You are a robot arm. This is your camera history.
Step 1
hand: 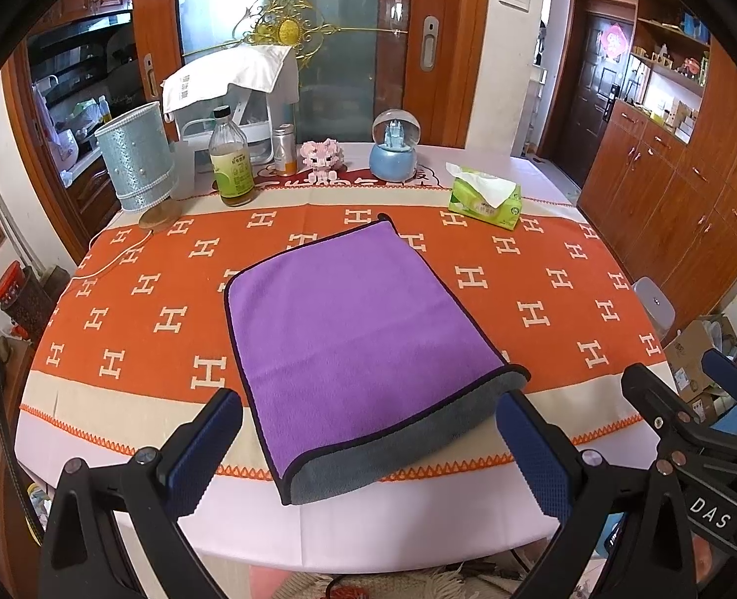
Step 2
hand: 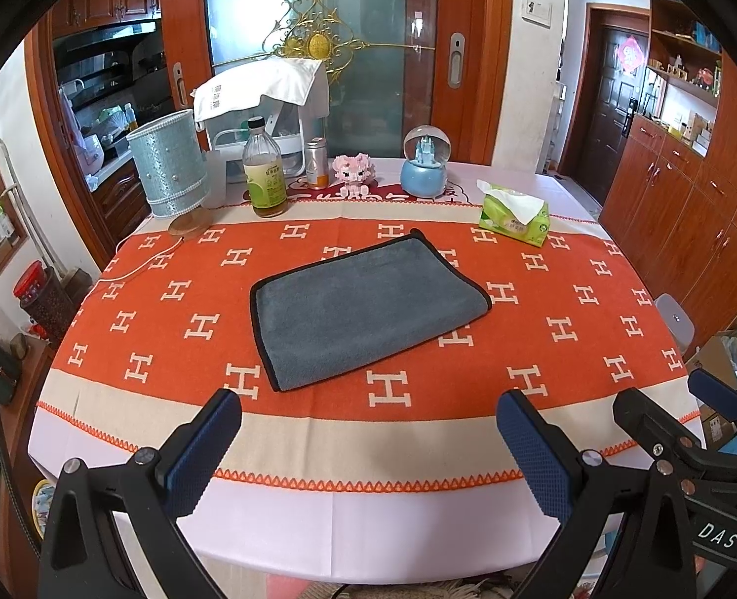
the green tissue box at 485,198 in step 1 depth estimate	18.4in
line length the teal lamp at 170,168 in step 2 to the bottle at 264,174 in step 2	7.0in
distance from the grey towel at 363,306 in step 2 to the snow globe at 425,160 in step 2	14.4in
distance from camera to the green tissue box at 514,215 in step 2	18.3in
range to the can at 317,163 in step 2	23.8in
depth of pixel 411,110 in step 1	28.1in
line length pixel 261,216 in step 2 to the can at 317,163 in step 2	6.6in
